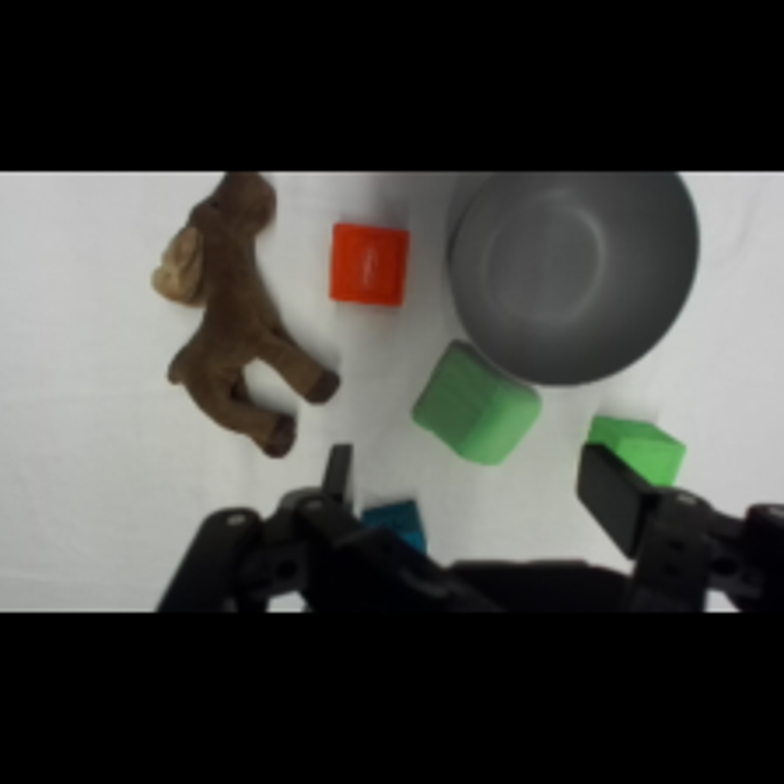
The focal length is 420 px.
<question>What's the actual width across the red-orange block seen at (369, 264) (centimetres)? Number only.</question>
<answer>5.4</answer>
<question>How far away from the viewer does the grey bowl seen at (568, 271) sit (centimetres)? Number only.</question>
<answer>35.7</answer>
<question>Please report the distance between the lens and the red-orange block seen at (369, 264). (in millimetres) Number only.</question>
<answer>313</answer>
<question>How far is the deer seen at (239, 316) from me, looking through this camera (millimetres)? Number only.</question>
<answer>321</answer>
